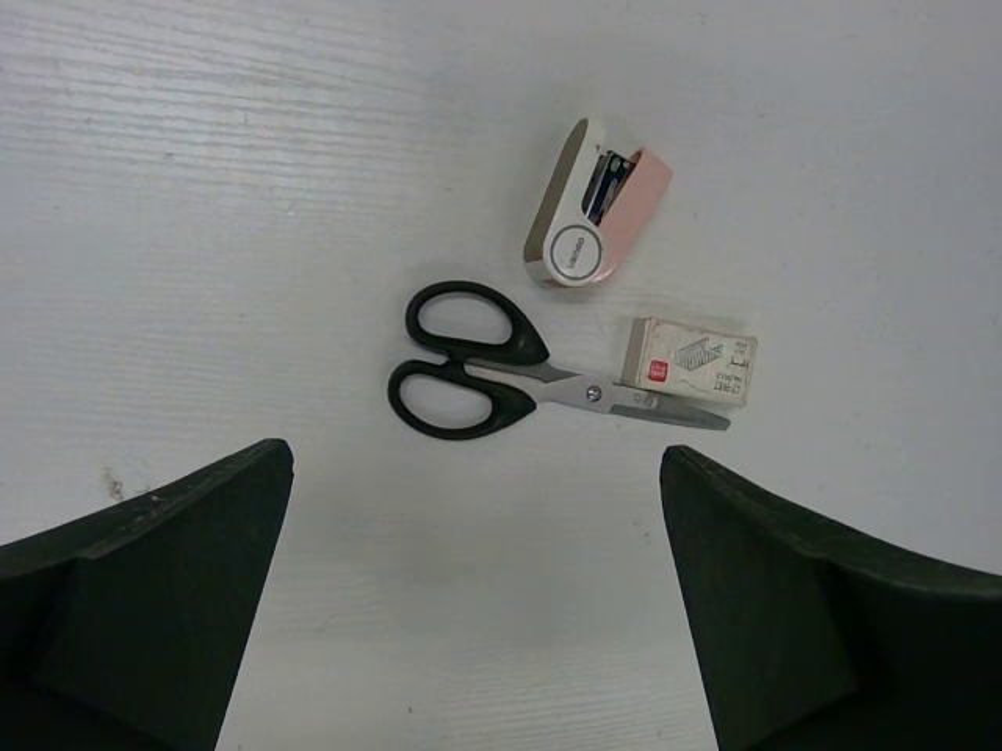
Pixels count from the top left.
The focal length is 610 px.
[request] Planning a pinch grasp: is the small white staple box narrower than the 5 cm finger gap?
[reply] Yes.
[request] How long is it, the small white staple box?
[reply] ~5.6 cm.
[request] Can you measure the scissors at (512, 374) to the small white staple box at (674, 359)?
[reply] ~6.8 cm.
